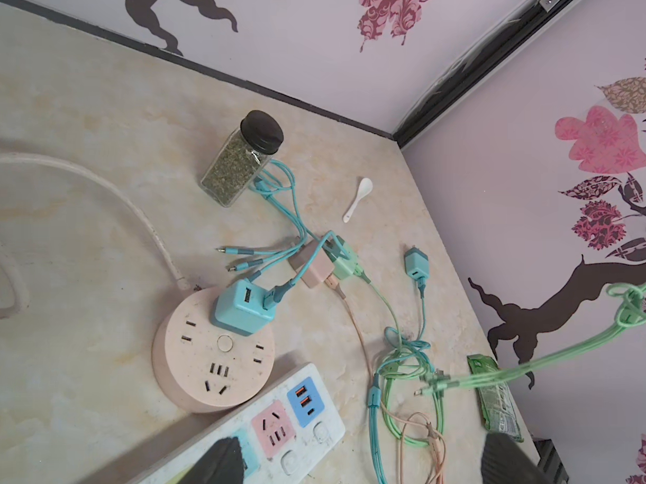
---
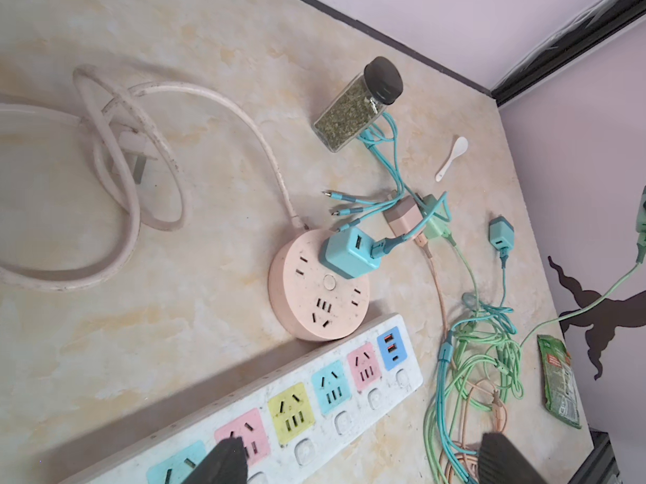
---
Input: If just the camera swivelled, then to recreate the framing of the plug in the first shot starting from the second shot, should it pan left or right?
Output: right
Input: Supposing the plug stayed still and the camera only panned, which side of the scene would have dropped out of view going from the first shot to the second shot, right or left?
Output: right
